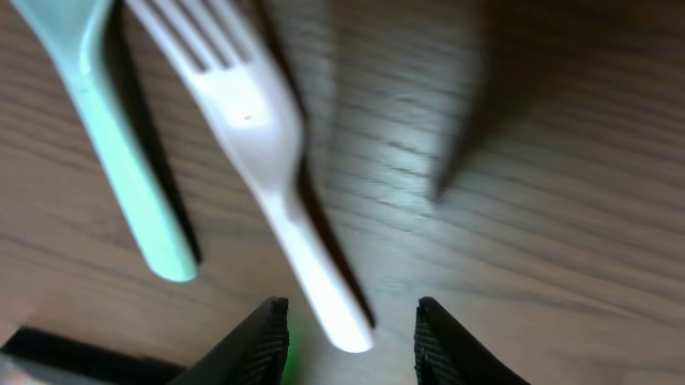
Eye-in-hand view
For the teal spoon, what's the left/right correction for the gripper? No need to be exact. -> left 6 centimeters
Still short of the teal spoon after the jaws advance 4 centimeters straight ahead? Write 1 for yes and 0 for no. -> 0
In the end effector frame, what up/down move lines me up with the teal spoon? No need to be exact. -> up 7 centimeters
